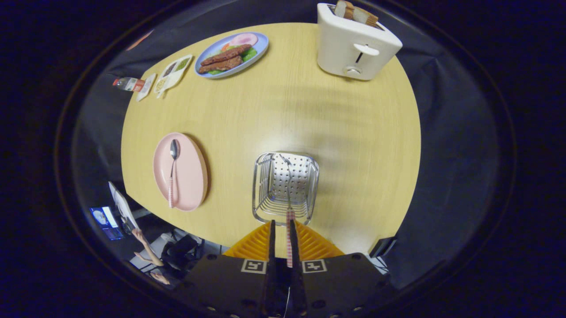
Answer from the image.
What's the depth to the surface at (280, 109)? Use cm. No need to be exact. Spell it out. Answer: twenty-six centimetres
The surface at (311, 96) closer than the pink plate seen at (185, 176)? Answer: yes
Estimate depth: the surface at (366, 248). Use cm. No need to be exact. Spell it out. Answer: twenty-eight centimetres
